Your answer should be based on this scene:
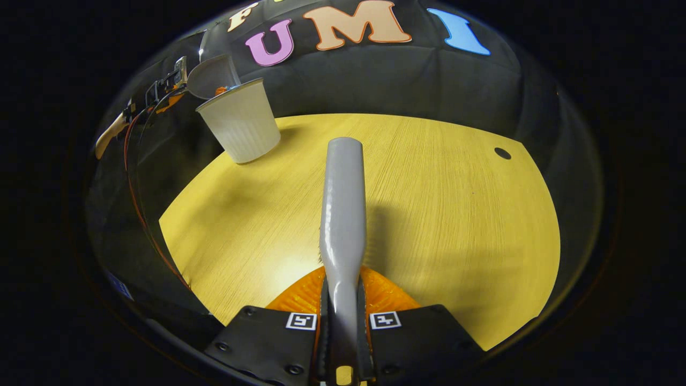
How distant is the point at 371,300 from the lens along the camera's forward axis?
0.089 meters

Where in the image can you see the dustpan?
(211, 75)

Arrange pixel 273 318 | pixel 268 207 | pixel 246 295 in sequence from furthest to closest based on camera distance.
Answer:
pixel 268 207
pixel 246 295
pixel 273 318

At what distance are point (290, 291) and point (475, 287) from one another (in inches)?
7.81

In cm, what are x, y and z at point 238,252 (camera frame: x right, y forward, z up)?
(-14.6, 22.2, -7.0)

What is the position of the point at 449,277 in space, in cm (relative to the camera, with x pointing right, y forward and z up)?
(12.6, 15.6, -8.7)

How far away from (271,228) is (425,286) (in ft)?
0.708

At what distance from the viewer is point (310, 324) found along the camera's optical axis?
0.203 ft

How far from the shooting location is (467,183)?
0.760 ft

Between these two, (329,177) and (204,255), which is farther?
(204,255)

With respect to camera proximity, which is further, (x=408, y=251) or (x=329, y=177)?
(x=408, y=251)

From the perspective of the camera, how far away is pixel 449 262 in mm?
167

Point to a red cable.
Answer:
(135,205)

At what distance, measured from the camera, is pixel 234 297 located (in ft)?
0.582

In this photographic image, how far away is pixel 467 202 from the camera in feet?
0.693

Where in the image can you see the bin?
[241, 120]

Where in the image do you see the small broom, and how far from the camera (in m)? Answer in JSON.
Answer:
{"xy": [343, 204], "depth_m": 0.117}

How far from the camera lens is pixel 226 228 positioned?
0.838ft

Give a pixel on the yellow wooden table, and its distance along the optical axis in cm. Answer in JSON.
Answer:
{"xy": [429, 204], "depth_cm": 22.2}

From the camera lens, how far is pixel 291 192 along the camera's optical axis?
0.915 feet

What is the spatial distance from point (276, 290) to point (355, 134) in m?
0.374
